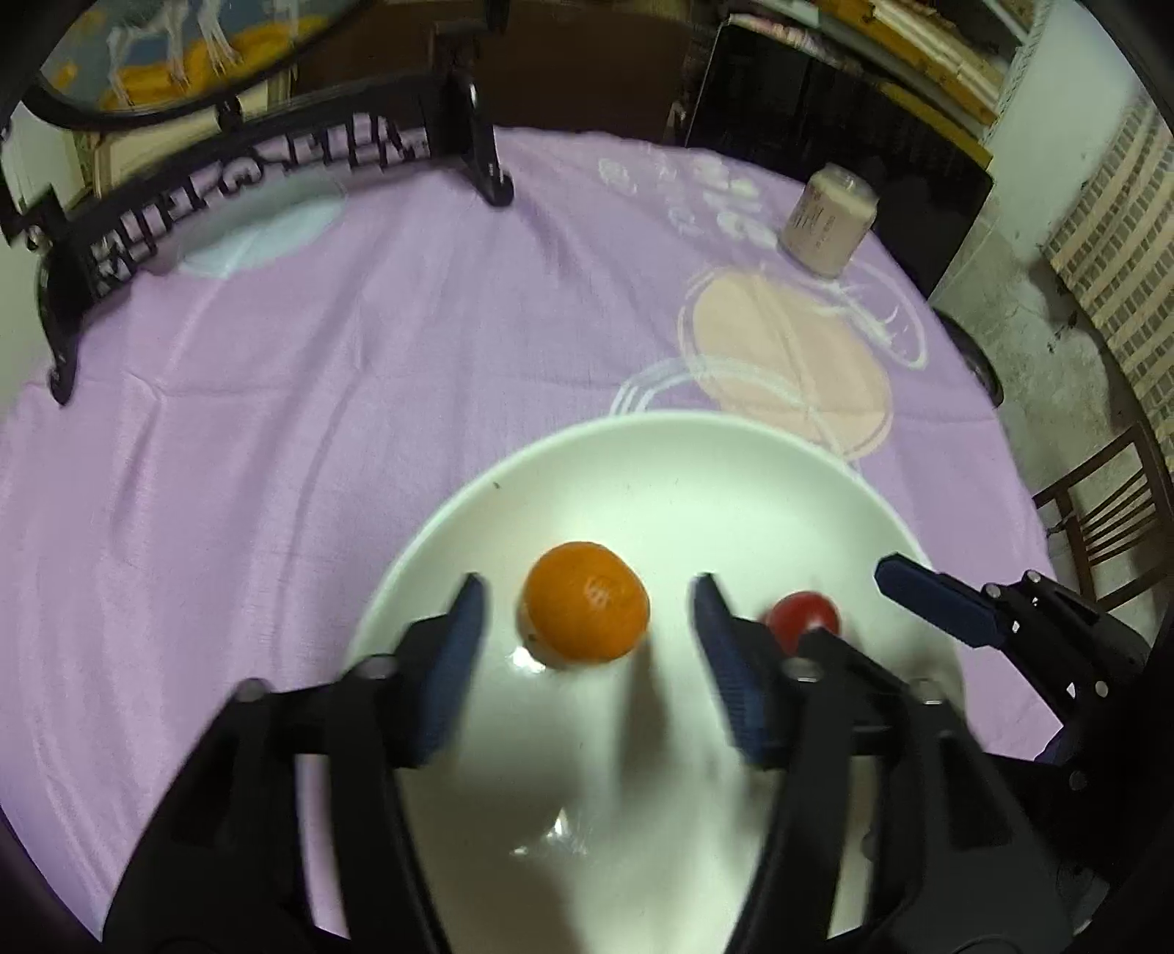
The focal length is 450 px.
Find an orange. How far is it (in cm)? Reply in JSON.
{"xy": [585, 607], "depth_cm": 12.4}
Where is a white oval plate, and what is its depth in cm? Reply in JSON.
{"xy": [593, 813], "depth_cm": 12.3}
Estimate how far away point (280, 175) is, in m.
0.22
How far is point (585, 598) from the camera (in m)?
0.12
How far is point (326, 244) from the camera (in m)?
0.24
